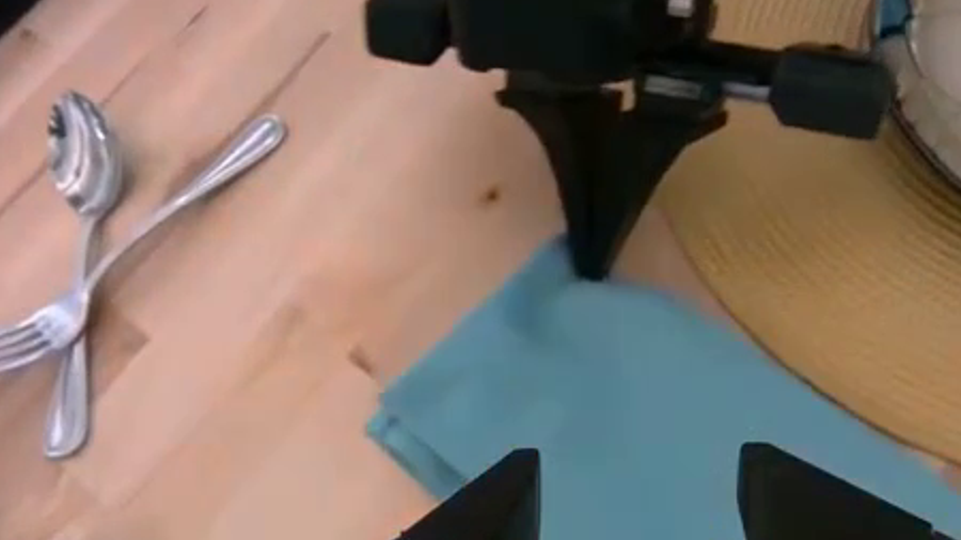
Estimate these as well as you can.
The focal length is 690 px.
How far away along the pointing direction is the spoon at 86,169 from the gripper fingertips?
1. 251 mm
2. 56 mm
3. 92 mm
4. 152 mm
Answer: 1. 251 mm
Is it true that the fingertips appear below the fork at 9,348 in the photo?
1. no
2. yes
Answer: 2. yes
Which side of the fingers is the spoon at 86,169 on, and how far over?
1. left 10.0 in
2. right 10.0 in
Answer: 1. left 10.0 in
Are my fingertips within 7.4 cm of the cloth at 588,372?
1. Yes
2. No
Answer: 2. No
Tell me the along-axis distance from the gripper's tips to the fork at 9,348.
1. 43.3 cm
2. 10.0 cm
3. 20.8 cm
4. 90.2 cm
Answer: 3. 20.8 cm
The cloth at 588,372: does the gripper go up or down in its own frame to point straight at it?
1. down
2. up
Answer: 1. down
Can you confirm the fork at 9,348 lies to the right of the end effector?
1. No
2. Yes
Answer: 1. No
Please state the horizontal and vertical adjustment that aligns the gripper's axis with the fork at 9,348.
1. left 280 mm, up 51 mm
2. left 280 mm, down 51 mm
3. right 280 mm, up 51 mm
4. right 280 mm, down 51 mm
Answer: 2. left 280 mm, down 51 mm
